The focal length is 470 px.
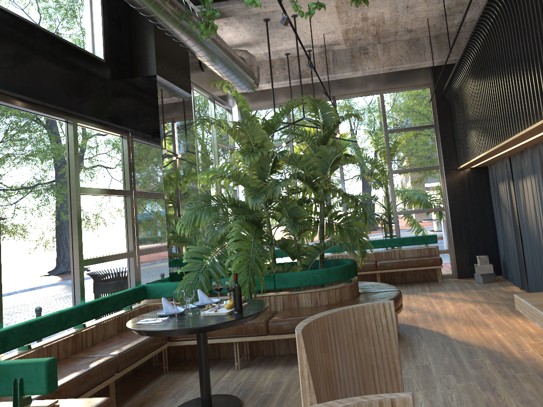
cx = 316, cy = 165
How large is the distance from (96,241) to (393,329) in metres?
4.12

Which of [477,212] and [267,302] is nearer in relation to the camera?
[267,302]

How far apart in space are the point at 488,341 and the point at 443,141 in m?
4.85

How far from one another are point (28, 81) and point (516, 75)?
4.51 m

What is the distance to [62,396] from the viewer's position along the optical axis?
3.14m

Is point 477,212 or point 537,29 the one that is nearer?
point 537,29

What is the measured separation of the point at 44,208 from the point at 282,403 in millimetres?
2632

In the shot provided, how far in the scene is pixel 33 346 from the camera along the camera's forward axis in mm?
3661

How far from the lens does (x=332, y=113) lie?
19.5 ft

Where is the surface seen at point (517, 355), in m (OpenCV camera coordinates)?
(1.81, 1.71, 4.22)

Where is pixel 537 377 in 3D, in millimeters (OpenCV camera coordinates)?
(1734, 1655, 3679)

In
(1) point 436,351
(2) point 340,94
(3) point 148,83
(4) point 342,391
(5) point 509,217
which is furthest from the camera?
(2) point 340,94

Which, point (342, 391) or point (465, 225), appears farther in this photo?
point (465, 225)

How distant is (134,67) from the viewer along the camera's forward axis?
5657 millimetres

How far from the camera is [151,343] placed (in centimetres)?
434

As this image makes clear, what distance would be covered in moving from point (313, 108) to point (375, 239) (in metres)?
4.14

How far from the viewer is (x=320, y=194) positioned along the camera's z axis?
19.0 feet

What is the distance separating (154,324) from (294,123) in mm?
4024

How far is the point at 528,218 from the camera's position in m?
6.46

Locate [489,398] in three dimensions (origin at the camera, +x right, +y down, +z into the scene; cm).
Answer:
(125, 167, 339)

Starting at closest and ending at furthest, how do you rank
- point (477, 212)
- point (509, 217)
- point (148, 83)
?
point (148, 83) → point (509, 217) → point (477, 212)

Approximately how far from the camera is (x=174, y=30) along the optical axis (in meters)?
4.97

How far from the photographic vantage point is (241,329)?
15.0 feet
